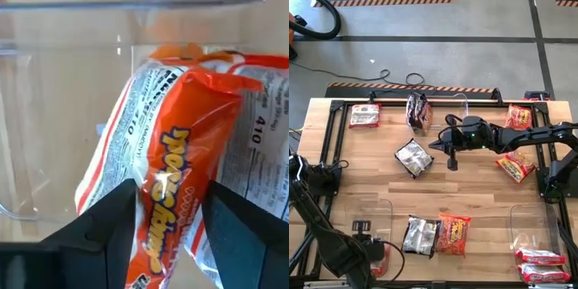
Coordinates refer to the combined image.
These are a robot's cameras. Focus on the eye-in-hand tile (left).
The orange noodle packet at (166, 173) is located 2 centimetres from the end effector's fingertips.
